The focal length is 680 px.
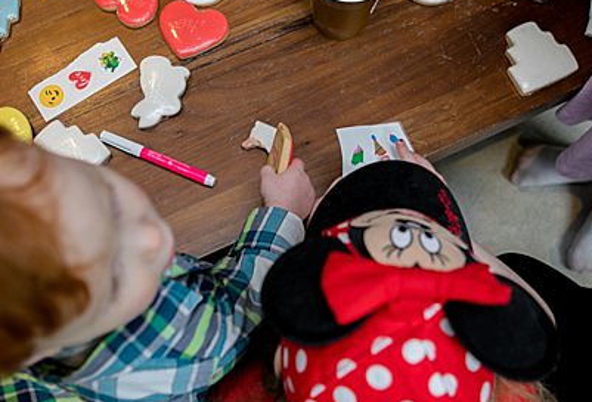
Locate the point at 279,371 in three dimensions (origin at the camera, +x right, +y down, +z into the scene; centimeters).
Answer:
(-2, 18, 73)

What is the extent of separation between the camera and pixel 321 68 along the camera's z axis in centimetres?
93

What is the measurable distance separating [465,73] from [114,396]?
2.00 feet

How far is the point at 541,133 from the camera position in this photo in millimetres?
1590

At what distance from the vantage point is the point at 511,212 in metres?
1.60

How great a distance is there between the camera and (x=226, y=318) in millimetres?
814

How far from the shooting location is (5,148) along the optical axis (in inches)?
22.4

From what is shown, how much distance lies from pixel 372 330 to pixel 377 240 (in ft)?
0.32

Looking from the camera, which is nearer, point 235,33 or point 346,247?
point 346,247

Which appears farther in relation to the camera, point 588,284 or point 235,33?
point 588,284

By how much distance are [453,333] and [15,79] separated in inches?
25.9

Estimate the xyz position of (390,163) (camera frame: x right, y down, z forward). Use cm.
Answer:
(12, -5, 85)

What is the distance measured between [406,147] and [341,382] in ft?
1.23

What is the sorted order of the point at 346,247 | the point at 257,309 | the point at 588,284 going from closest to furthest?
the point at 346,247 < the point at 257,309 < the point at 588,284

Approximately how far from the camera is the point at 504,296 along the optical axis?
628 millimetres

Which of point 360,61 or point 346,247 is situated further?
point 360,61

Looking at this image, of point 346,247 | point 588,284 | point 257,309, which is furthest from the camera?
point 588,284

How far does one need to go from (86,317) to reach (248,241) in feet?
0.94

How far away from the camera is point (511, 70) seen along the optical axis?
93 centimetres

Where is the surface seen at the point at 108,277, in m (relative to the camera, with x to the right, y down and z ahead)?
(-0.17, 0.07, 0.61)

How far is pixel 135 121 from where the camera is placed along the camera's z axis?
2.94 ft

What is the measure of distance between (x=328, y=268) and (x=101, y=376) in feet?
0.94

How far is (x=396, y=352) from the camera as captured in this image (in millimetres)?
618
